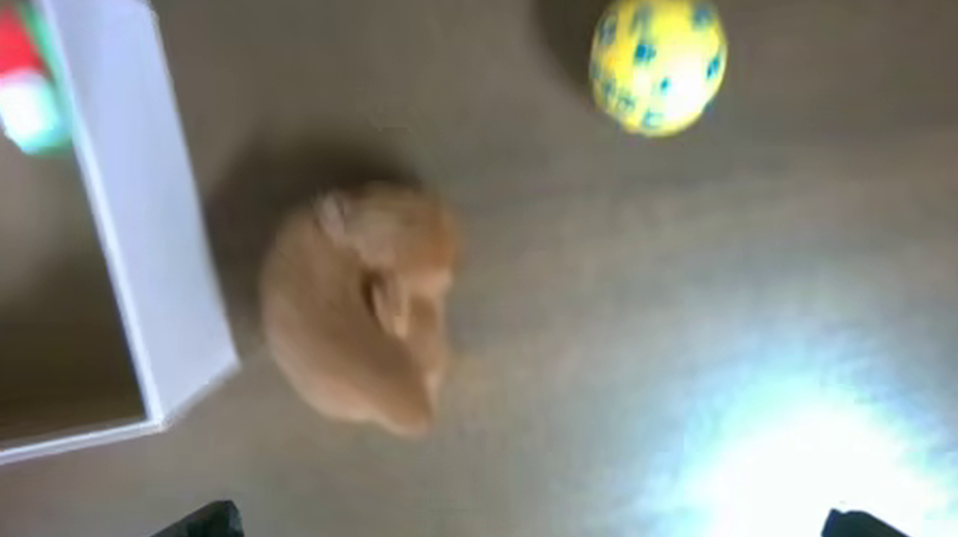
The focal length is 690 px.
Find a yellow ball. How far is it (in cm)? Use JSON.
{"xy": [659, 54], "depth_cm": 30.6}
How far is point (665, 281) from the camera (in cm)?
38.8
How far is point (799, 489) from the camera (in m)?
0.419
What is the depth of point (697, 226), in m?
0.386
